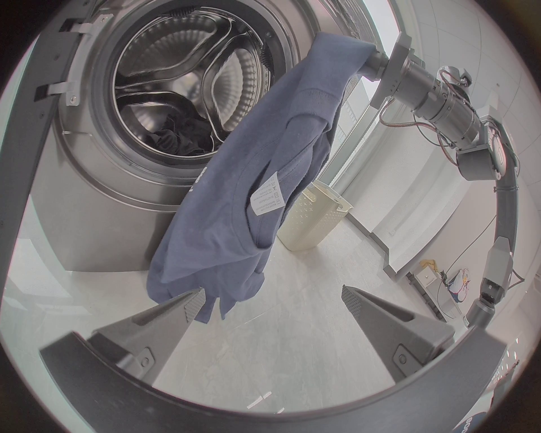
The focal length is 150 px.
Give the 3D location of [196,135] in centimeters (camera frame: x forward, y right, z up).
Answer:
(37.9, -22.2, 24.4)

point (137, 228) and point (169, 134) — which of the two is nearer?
point (137, 228)

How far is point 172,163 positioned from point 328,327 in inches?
29.35

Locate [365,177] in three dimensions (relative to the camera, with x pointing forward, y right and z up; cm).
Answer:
(186.2, 138.7, 56.5)

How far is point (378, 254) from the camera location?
171.7cm

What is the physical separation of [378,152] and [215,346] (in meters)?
2.524

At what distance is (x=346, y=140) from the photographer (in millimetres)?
1708

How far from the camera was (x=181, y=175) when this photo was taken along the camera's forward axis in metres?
0.229

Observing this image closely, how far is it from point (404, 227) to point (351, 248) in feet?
4.278

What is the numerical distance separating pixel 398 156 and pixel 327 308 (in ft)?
7.249

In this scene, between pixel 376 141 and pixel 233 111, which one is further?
pixel 376 141

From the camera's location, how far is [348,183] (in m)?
1.913

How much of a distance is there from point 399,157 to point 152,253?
2.599 m

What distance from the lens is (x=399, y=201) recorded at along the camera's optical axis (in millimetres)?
1733

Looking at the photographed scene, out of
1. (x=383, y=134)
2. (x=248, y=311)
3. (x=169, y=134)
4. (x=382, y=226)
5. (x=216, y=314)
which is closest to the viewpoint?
(x=169, y=134)

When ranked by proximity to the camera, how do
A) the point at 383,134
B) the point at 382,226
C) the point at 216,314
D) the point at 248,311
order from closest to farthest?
1. the point at 216,314
2. the point at 248,311
3. the point at 383,134
4. the point at 382,226

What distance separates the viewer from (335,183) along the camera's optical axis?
2.000 m

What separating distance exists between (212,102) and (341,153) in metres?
1.879

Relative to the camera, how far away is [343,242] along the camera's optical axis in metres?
1.335

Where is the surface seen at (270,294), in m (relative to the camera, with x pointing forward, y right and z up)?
(0.504, 0.003, -0.292)

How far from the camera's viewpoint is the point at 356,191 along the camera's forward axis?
6.479 feet

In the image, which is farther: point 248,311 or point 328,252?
point 328,252

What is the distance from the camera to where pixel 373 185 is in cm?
181.9
